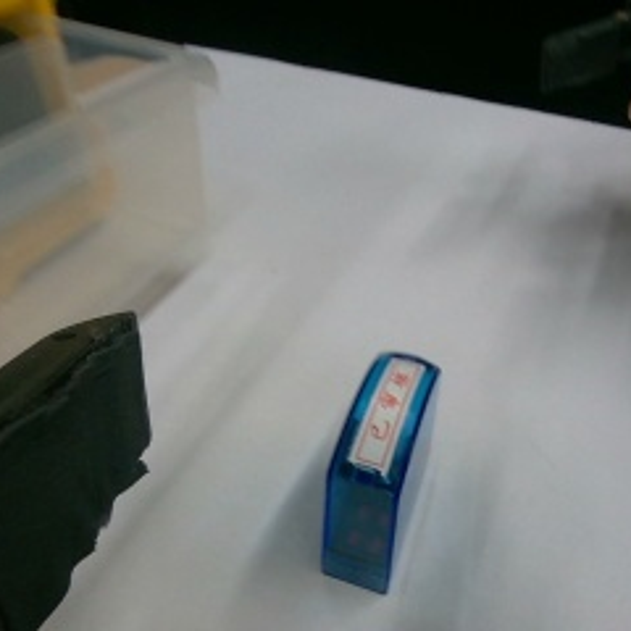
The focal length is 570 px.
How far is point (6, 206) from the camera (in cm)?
15.3
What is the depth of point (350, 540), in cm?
15.8
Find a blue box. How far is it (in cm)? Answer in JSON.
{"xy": [374, 474], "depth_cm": 14.0}
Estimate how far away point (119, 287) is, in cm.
22.3
